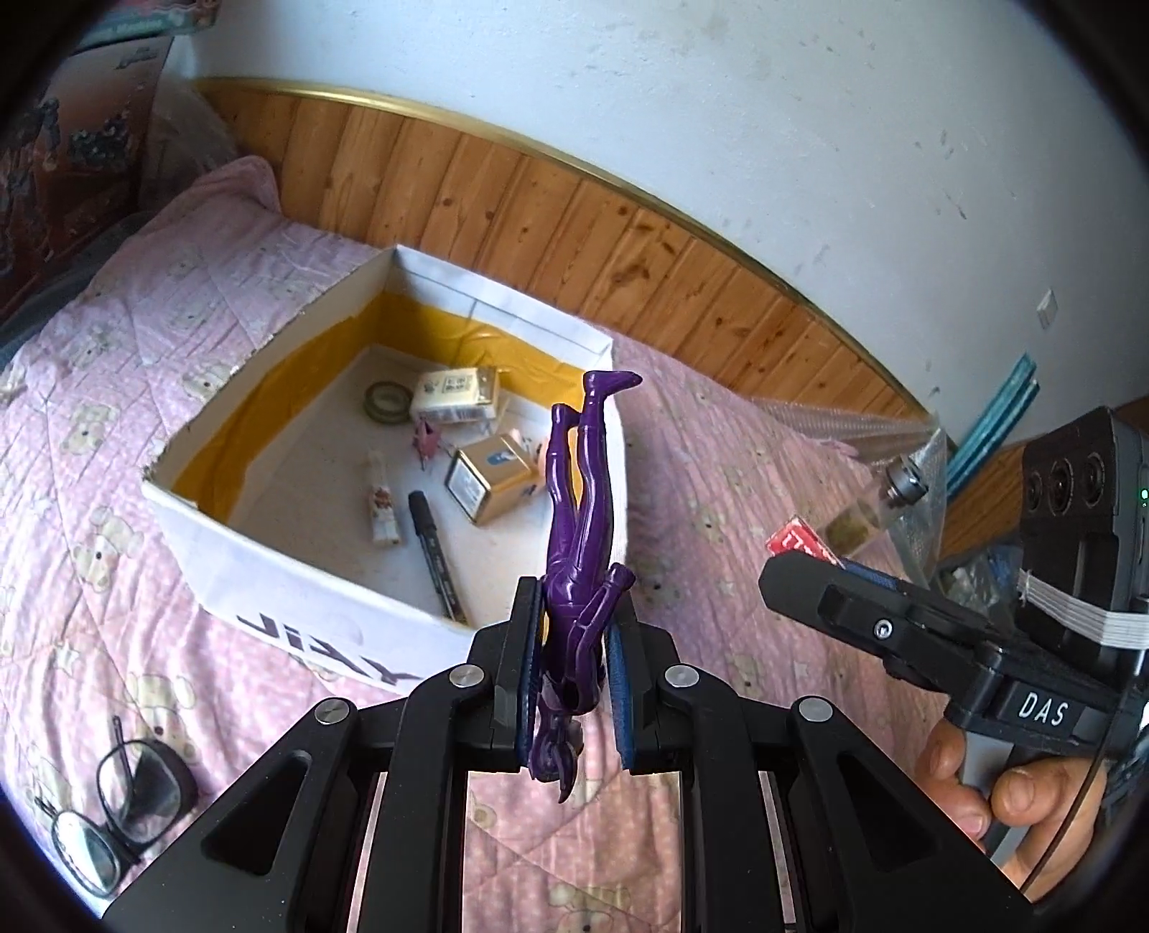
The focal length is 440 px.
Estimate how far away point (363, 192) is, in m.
0.508
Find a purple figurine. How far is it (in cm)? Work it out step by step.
Position in the image: (584, 591)
Opposite edges: (543, 583), (628, 588)
Size in pixels = sqrt((628 - 543)^2 + (588 - 583)^2) = 85 px
Actual size ≈ 2.2 cm
Distance from the camera = focal length * actual size / size in pixels = 440 * 2.2 / 85 = 11.4 cm
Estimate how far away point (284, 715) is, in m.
0.185
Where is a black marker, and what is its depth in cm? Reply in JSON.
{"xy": [421, 513], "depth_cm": 31.0}
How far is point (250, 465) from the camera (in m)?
0.230
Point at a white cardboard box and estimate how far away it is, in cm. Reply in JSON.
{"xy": [289, 568], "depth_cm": 13.9}
